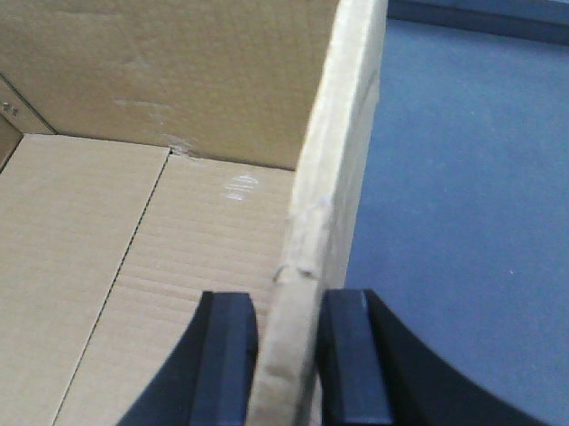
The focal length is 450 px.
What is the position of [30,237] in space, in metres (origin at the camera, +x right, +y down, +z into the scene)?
(-0.192, 0.018, 0.340)

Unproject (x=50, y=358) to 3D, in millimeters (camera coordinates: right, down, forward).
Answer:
(-151, 94, 294)

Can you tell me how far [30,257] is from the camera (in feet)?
1.090

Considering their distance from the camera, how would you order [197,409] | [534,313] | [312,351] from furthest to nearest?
[534,313], [312,351], [197,409]

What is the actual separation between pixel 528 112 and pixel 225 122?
0.563 meters

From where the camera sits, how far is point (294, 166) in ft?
1.154

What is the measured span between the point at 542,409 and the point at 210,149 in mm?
410

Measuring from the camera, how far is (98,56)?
28.0 centimetres

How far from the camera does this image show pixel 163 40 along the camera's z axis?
0.829 ft

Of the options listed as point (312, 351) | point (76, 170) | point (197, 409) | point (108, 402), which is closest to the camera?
point (197, 409)

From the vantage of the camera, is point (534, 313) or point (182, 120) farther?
point (534, 313)

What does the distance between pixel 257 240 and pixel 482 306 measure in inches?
12.55

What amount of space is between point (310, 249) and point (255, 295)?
0.210 m

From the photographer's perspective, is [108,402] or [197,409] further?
[108,402]

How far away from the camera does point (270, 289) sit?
0.304m

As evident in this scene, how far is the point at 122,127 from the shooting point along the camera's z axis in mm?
351

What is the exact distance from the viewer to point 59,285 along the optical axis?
12.53 inches

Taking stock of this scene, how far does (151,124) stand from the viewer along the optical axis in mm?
336

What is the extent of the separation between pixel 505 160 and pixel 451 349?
0.955 ft

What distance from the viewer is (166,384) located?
76 mm

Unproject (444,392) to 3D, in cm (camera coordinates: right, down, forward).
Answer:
(2.4, 2.7, 7.0)

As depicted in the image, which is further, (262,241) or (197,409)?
(262,241)

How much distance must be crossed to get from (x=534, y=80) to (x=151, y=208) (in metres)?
0.663
